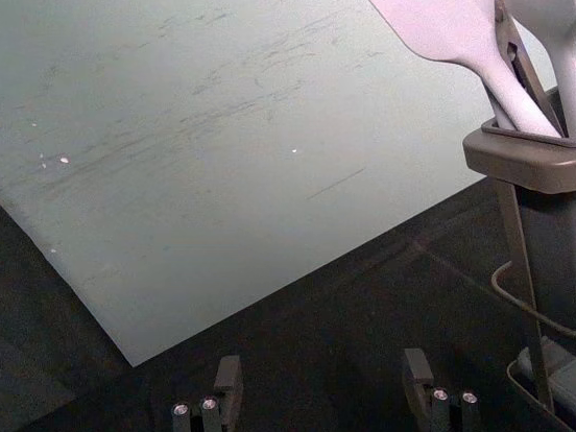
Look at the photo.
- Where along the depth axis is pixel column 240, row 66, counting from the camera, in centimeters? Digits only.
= 62.3
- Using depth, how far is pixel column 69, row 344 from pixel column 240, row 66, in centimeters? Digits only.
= 48.7
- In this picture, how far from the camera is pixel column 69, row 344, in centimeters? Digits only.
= 62.1
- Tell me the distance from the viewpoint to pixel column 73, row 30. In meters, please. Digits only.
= 0.549
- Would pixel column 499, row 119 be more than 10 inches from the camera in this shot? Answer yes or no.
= no
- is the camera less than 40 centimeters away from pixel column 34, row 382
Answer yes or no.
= no
